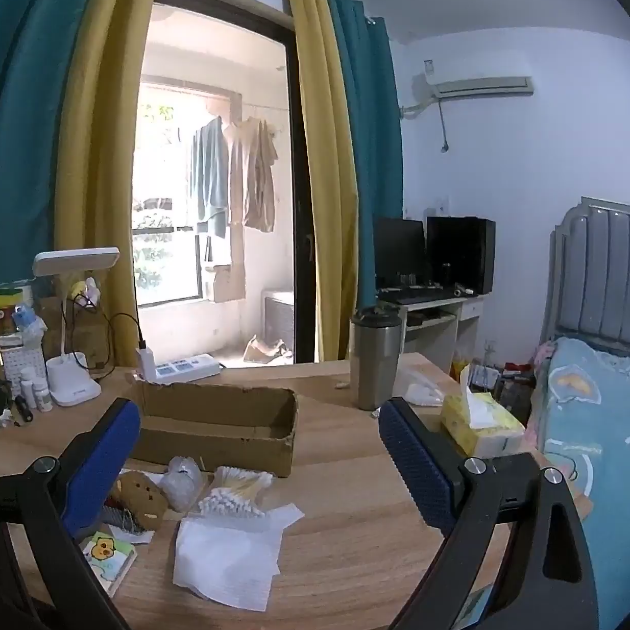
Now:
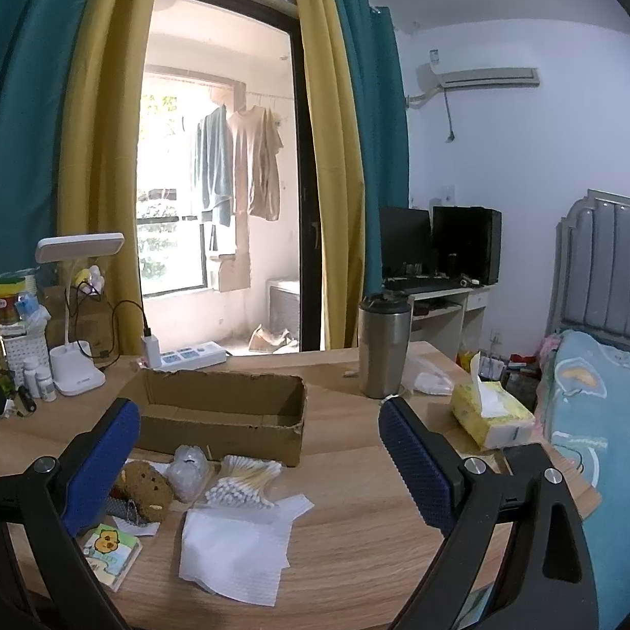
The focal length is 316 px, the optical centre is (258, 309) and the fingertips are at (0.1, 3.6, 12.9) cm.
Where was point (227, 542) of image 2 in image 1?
[220, 550]
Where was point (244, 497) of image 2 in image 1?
[236, 507]
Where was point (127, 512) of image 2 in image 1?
[123, 521]
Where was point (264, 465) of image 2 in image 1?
[256, 476]
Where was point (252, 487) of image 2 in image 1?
[244, 497]
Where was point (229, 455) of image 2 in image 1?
[222, 466]
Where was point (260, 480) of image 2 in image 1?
[251, 490]
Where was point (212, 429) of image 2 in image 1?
[205, 440]
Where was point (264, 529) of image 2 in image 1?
[255, 538]
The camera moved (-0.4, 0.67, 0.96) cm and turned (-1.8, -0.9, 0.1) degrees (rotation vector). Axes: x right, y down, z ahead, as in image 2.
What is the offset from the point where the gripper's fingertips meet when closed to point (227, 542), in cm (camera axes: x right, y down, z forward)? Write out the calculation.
In image 1: (220, 550)
Lens distortion: too large to triangulate
Depth ≈ 23.7 cm
Right of the camera ≈ -2.9 cm
Down from the camera ≈ 22.0 cm
Offset = (right, down, depth) - fingertips = (-2.9, 22.0, 23.7) - (0.1, 3.6, 12.9) = (-3.0, 18.4, 10.8) cm
Would closing now pinch that exact spot? no
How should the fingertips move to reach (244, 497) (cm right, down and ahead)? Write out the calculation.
In image 1: (236, 507)
Lens distortion: too large to triangulate
Depth ≈ 27.3 cm
Right of the camera ≈ -1.5 cm
Down from the camera ≈ 18.6 cm
Offset = (right, down, depth) - fingertips = (-1.5, 18.6, 27.3) - (0.1, 3.6, 12.9) = (-1.6, 15.0, 14.4) cm
Would closing now pinch that exact spot? no
